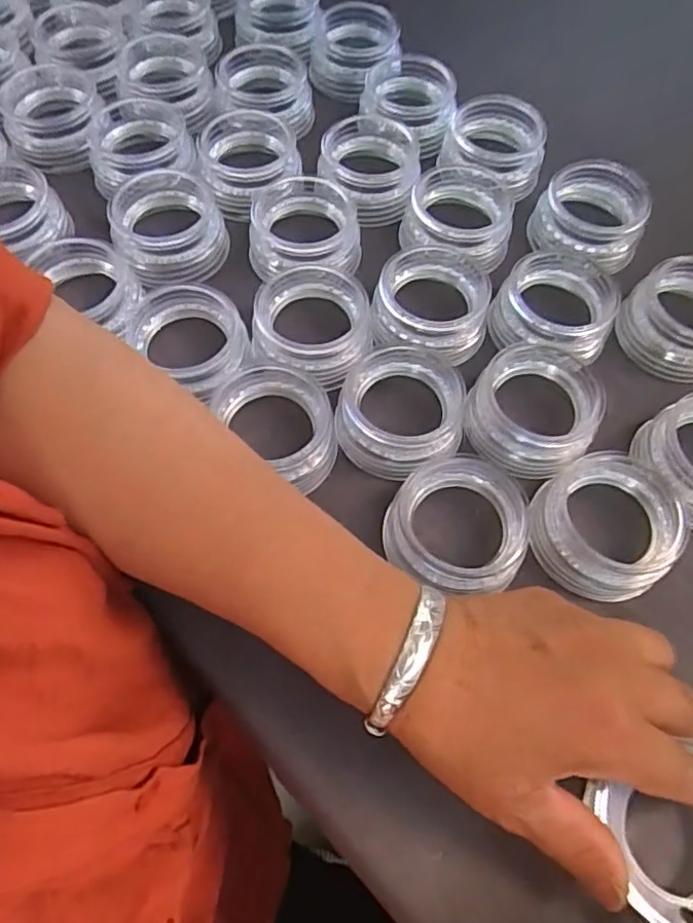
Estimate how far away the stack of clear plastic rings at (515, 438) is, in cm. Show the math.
Edges: (479, 376), (591, 443)
True span ~ 6.9 cm
Apparent span = sqrt((591 - 479)**2 + (443 - 376)**2) = 131 px
Focal length ~ 620 px
Depth = focal length * true span / apparent span = 620 * 6.9 / 131 = 32.7 cm
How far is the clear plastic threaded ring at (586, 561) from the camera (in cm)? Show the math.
Edges: (528, 527), (688, 527)
True span ~ 7.7 cm
Apparent span = 688 - 528 = 160 px
Depth = focal length * true span / apparent span = 620 * 7.7 / 160 = 29.8 cm
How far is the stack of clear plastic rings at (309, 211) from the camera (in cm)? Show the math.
Edges: (249, 228), (360, 228)
True span ~ 6.7 cm
Apparent span = 360 - 249 = 111 px
Depth = focal length * true span / apparent span = 620 * 6.7 / 111 = 37.4 cm
